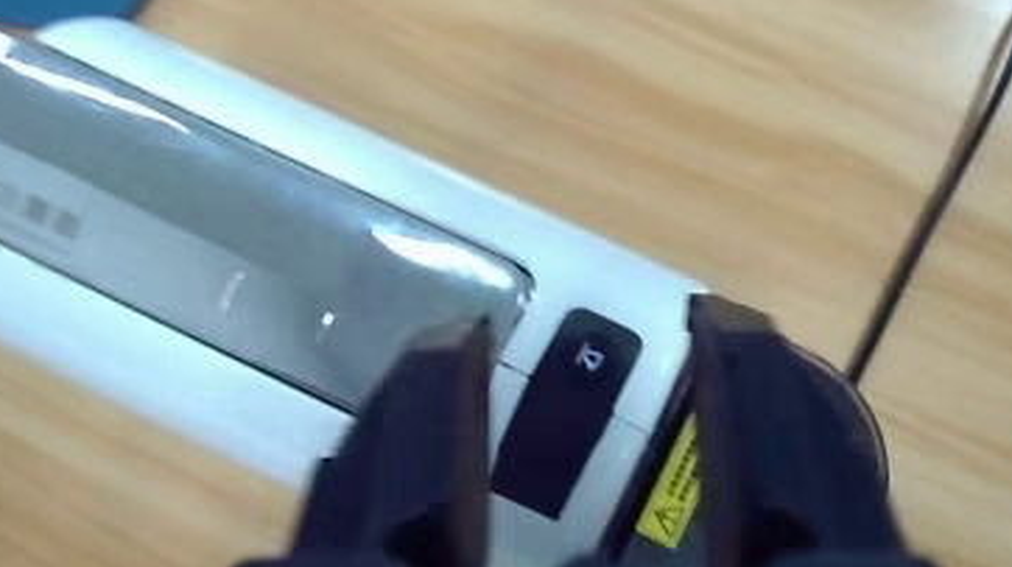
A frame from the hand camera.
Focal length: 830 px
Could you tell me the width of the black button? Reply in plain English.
It measures about 20 mm.
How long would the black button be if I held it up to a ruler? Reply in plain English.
Approximately 48 mm.
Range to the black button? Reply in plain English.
The camera is 193 mm from the black button.
